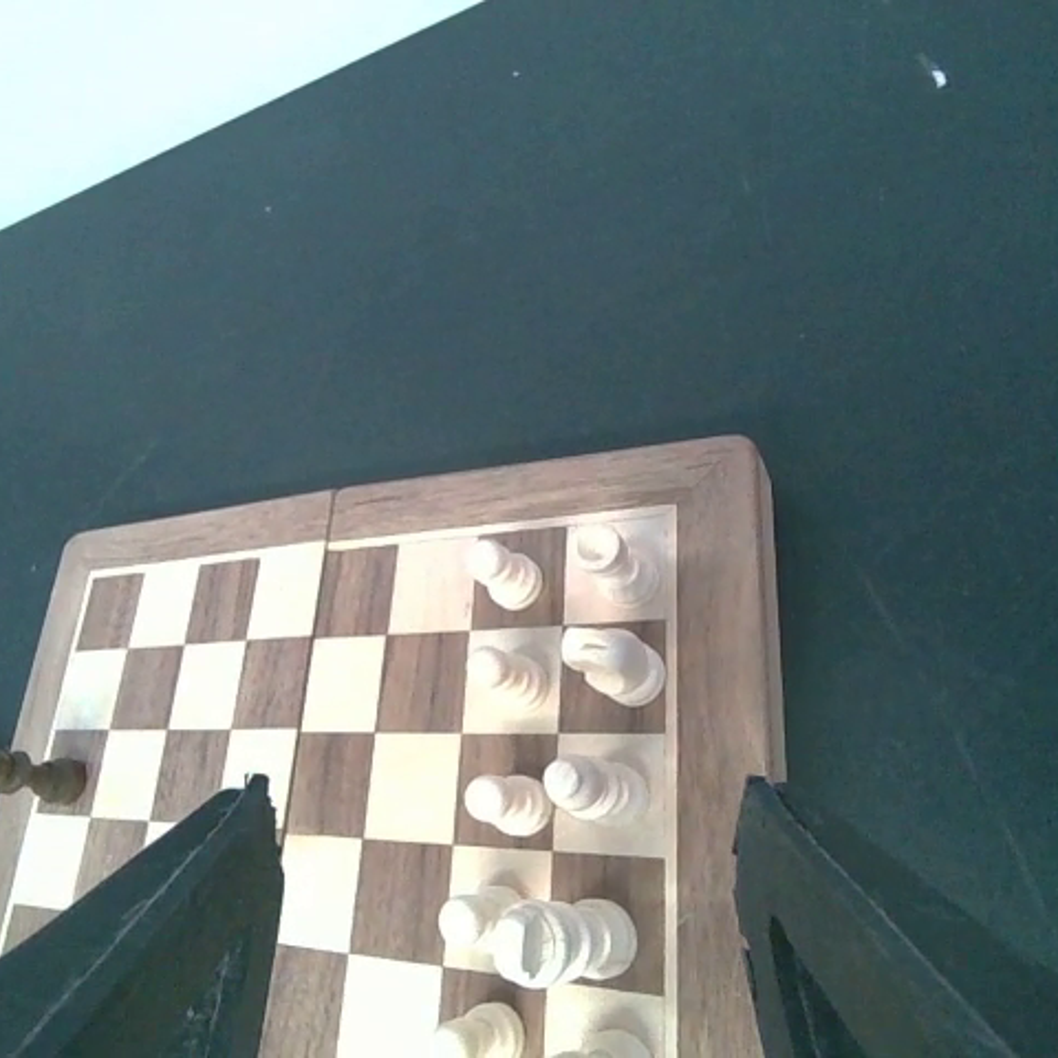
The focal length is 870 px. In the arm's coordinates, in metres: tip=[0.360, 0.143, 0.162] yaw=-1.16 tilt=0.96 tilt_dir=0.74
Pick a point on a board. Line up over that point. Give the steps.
Board: pixel (283, 640)
Spot straight below the gripper: (759, 890)
Error right in the picture ≈ -0.142 m
Error up in the picture ≈ 0.079 m
Picture right, in the arm's axes = (cos(yaw), sin(yaw)) = (cos(-1.16), sin(-1.16)) = (0.399, -0.917)
Picture up, in the arm's axes = (-sin(yaw), cos(yaw)) = (0.917, 0.399)
Move = error right × picture right + error up × picture up = -0.142 × (0.399, -0.917) + 0.079 × (0.917, 0.399) = (0.016, 0.162) m
New position = tip + move = (0.360, 0.143) + (0.016, 0.162) = (0.376, 0.305) m
Length of the move = √(0.016² + 0.162²) = 0.163 m
Lined up to begin with (within 0.02 m)? 0.163 ≥ 0.02, so no
